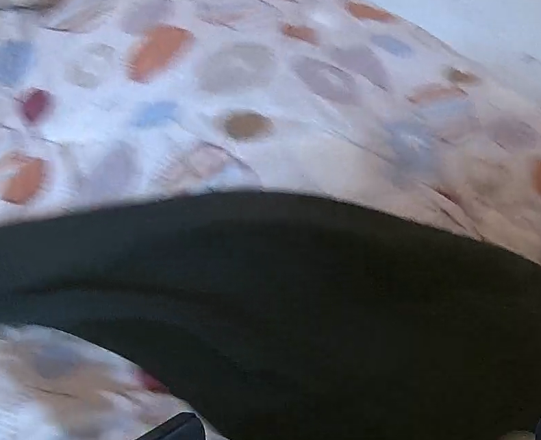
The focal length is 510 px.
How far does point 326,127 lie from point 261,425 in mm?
230

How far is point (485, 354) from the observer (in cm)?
29.4

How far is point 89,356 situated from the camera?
10.78 inches

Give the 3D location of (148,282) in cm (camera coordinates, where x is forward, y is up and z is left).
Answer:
(30.0, -3.5, 7.3)

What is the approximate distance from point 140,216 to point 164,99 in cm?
12.5

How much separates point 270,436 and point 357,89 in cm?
31.0

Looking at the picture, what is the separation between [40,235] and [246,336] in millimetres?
151

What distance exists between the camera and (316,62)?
43.3cm

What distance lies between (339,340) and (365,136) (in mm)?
181

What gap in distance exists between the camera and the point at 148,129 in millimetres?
386

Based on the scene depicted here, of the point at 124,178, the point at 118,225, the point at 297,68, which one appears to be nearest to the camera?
the point at 118,225

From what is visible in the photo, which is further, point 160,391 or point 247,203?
point 247,203

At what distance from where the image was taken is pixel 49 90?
17.54 inches

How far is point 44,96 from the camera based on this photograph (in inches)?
17.45

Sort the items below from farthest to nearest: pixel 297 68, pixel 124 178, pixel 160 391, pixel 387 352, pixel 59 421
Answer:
pixel 297 68 → pixel 124 178 → pixel 387 352 → pixel 160 391 → pixel 59 421

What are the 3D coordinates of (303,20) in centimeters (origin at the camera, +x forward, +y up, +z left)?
(49.6, 20.4, -2.6)

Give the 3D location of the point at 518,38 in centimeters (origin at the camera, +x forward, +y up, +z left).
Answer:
(117.7, 50.2, -62.1)

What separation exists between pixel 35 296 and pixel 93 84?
8.84 inches

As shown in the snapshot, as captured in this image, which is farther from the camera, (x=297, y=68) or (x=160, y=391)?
(x=297, y=68)

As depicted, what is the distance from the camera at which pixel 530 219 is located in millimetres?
412

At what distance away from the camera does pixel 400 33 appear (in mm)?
558

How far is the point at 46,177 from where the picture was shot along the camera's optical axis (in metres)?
0.38

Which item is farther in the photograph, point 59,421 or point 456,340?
point 456,340
